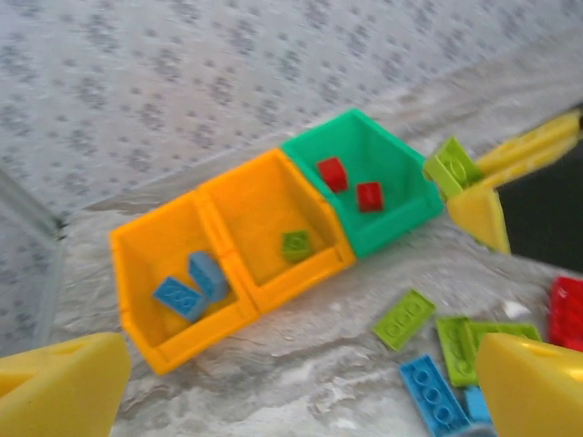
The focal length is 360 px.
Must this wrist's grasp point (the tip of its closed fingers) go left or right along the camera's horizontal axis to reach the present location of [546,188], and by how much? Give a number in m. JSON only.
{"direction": "right", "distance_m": 0.102}

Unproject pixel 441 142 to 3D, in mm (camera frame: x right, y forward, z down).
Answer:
(214, 524, -113)

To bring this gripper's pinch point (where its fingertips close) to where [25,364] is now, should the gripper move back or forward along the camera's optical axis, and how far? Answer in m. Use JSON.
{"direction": "back", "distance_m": 0.021}

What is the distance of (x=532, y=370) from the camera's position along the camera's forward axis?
71mm

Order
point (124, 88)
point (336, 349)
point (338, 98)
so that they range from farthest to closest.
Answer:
point (338, 98) > point (124, 88) > point (336, 349)

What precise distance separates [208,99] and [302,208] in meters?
0.249

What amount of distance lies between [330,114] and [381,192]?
0.791 ft

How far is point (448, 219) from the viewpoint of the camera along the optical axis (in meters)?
0.438

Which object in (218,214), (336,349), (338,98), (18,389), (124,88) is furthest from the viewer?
(338,98)

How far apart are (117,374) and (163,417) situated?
332mm

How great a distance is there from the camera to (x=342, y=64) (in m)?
0.589

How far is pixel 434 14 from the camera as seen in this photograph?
1.877 ft

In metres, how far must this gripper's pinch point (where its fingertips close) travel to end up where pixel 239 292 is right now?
0.287

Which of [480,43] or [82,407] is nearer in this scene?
[82,407]

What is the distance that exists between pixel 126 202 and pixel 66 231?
0.385 ft

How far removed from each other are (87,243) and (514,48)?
31.40 inches

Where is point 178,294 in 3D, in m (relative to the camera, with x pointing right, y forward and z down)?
(-0.141, 0.425, 0.090)

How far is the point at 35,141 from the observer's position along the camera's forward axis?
53.4cm

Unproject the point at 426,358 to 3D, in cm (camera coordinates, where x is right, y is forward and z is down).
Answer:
(12.0, 32.4, 12.7)

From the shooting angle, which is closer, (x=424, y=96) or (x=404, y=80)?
(x=424, y=96)

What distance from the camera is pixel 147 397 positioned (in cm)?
38.0

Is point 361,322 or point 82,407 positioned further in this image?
point 361,322

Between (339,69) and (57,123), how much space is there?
44.5cm

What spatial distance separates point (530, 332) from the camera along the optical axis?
31.0 cm

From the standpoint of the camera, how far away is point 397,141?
0.429 metres

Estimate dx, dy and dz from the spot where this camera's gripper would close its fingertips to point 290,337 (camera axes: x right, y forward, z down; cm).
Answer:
(-0.8, 29.5, 9.3)

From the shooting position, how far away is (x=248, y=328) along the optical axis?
405mm
